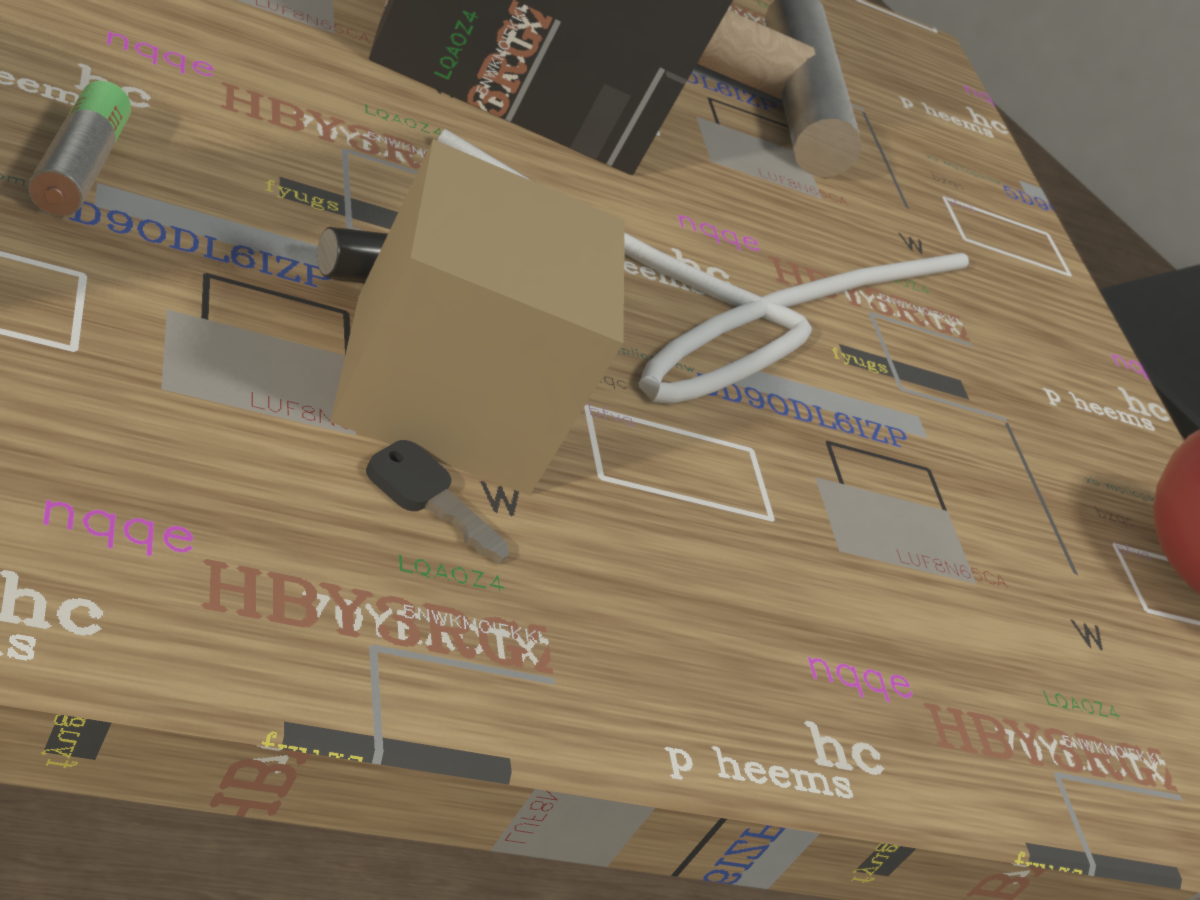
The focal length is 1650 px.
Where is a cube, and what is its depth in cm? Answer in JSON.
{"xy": [484, 320], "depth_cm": 40.6}
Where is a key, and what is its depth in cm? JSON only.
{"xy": [431, 492], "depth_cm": 42.0}
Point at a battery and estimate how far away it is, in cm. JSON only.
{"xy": [79, 149], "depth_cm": 43.7}
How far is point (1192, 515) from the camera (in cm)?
53.7
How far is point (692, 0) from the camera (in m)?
0.550
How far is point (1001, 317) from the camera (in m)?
0.648
